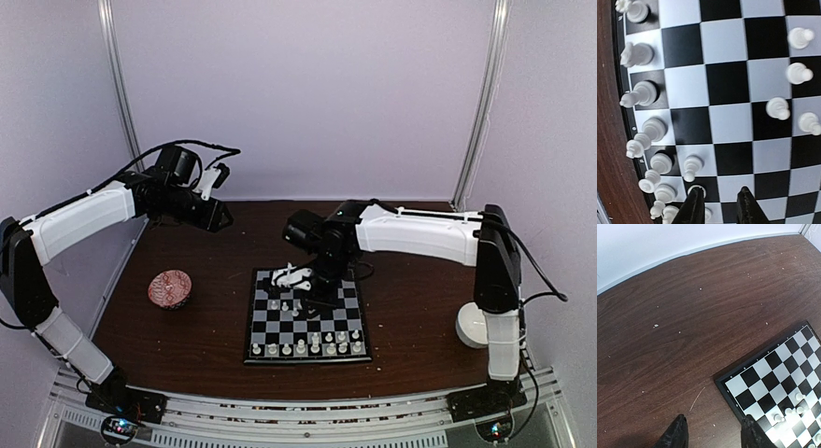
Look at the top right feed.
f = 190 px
Can you tell me the distance from the gripper's fingers to the board @ 725,78? [centimeters] Leave out the unit. 8.2
